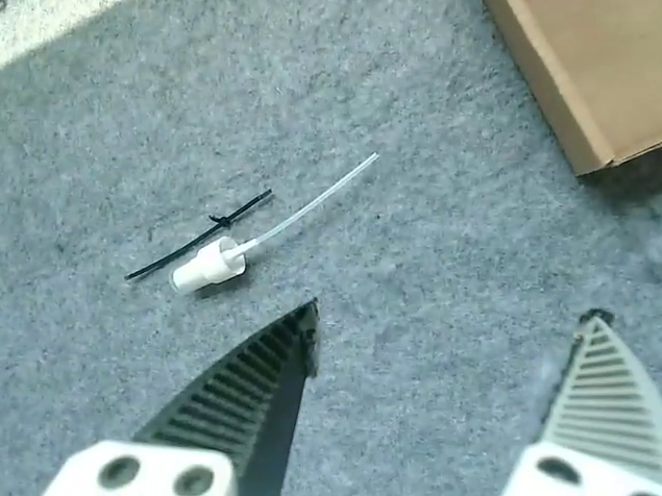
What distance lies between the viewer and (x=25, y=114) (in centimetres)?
30.3

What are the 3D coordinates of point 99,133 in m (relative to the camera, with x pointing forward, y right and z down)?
(0.290, -0.142, -0.070)

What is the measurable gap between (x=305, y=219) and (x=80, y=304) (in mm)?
161

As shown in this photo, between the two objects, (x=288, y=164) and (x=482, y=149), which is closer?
(x=482, y=149)

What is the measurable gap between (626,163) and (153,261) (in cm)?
25.8

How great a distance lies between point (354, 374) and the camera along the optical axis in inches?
10.18

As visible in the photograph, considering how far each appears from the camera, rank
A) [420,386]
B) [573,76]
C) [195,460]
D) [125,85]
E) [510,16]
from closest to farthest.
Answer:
[195,460] < [510,16] < [573,76] < [420,386] < [125,85]

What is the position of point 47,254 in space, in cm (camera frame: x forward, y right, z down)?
(30.6, -18.4, 0.4)

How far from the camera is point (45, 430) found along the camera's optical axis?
0.32 meters

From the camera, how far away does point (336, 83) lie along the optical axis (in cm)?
25.0

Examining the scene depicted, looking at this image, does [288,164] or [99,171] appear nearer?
[288,164]

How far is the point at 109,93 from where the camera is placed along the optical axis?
0.29m

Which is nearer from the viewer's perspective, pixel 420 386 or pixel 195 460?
pixel 195 460

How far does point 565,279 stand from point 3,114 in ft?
1.16

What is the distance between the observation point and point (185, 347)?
285 mm

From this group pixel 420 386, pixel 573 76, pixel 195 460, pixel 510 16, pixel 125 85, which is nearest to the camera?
pixel 195 460

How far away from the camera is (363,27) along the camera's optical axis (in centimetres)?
24.4

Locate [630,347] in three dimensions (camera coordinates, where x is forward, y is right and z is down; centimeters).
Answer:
(22.3, 14.1, 4.7)

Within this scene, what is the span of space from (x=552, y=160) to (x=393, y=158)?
7.6cm

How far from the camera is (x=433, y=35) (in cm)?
23.6

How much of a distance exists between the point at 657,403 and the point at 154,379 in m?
0.27

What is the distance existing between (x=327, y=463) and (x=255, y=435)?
199mm

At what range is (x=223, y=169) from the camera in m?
0.27
